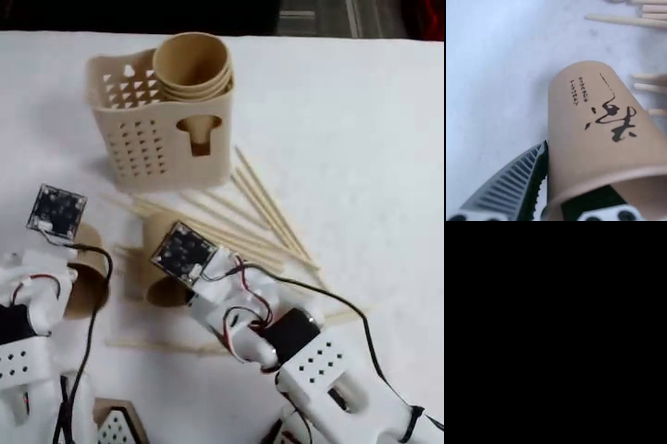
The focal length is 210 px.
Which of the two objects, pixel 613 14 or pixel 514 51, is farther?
pixel 514 51

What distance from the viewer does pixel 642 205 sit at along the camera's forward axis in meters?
0.12

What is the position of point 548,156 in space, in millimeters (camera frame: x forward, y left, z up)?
(117, 5, -26)

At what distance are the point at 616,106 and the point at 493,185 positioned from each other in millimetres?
68

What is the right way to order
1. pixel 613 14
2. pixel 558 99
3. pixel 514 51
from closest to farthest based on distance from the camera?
pixel 558 99 < pixel 613 14 < pixel 514 51

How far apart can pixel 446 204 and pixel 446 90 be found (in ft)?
0.39

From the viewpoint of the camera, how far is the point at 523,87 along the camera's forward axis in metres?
0.20

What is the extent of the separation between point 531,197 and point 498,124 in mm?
123

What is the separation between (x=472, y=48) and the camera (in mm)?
227

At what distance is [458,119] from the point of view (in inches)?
8.71

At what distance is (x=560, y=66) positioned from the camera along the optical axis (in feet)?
0.63

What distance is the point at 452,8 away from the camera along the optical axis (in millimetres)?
244

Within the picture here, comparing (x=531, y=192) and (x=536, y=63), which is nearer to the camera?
(x=531, y=192)

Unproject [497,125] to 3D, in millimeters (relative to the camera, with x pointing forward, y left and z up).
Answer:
(206, 58, -15)

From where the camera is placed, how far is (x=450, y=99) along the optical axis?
0.23 metres

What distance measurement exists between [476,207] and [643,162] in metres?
0.07

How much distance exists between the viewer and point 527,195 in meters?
0.09

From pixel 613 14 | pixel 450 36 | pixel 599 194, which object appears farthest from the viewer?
pixel 450 36

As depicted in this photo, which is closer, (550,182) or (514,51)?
(550,182)

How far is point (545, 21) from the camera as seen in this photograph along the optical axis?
203 mm

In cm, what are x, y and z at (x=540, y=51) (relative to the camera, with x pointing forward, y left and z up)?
(20.1, 1.6, 5.6)
